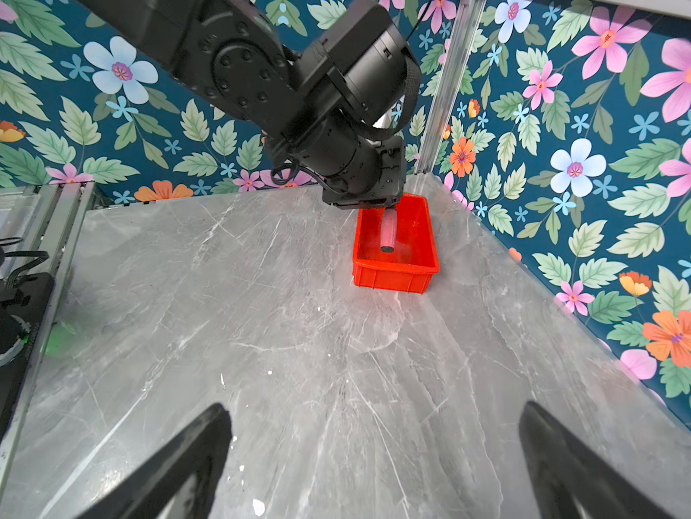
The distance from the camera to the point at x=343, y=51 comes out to 0.193 m.
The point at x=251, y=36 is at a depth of 0.167 m.
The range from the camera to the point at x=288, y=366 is 0.368 m.
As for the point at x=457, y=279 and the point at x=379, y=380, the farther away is the point at x=457, y=279.
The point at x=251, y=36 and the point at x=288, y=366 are 0.315 m apart.
